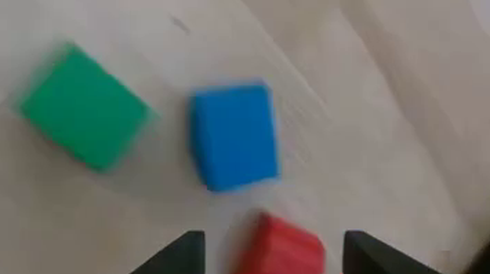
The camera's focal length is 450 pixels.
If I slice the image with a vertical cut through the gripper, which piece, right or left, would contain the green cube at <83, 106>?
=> left
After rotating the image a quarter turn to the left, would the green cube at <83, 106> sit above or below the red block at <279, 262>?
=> below
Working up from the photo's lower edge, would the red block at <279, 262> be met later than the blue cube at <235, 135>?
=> no
